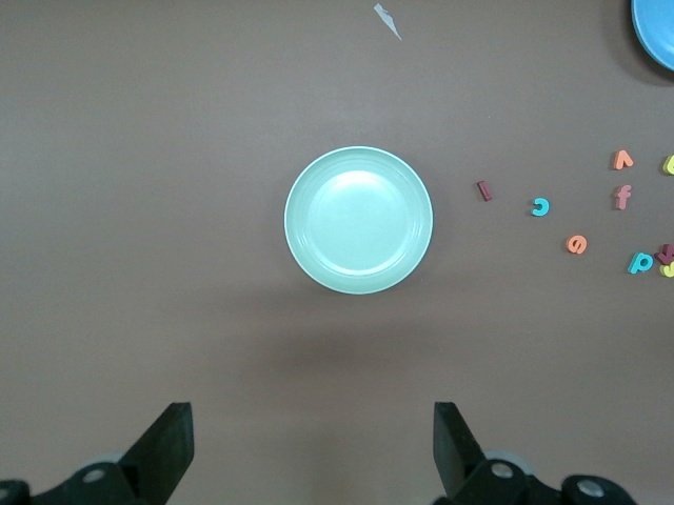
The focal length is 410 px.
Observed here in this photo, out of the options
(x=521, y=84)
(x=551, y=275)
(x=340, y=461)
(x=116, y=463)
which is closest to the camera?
(x=116, y=463)

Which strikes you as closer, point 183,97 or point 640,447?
point 183,97

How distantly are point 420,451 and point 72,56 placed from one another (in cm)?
74.2

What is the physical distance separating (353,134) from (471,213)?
196 millimetres

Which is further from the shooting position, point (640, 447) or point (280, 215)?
point (640, 447)

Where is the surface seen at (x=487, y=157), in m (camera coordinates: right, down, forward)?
(0.200, -0.136, 0.555)

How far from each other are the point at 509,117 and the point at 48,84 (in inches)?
24.39

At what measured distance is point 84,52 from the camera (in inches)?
21.09

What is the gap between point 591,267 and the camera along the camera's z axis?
1.888ft

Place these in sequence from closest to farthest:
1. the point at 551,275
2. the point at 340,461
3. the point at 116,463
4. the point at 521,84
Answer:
the point at 116,463, the point at 521,84, the point at 551,275, the point at 340,461

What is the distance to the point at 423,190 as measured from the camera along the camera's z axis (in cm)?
53.3

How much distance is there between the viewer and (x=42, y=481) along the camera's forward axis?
2.050 feet

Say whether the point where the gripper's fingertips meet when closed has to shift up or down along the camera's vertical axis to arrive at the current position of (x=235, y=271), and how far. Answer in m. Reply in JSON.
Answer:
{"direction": "up", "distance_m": 0.041}

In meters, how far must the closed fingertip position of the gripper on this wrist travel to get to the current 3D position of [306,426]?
0.488

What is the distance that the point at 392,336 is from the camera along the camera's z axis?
59.0 cm

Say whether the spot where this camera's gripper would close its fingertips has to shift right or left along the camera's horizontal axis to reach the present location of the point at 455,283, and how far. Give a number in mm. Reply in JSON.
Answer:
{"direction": "right", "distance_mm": 174}

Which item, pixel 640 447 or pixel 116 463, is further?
pixel 640 447

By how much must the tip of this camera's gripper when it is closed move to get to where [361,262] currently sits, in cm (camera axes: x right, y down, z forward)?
(4.0, -5.5, 40.3)

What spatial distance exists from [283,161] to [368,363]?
31.2cm

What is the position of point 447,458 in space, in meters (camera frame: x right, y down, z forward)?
(0.035, 0.066, 0.133)

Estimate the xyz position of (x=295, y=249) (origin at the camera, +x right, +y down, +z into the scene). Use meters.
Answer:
(-0.060, -0.010, 0.551)

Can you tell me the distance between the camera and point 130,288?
583 millimetres

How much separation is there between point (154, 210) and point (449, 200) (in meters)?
0.410

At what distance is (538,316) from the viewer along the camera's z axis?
23.04 inches

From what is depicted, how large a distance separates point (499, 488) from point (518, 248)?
52.5 cm

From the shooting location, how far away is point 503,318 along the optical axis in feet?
1.923

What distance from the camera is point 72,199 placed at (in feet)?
1.852
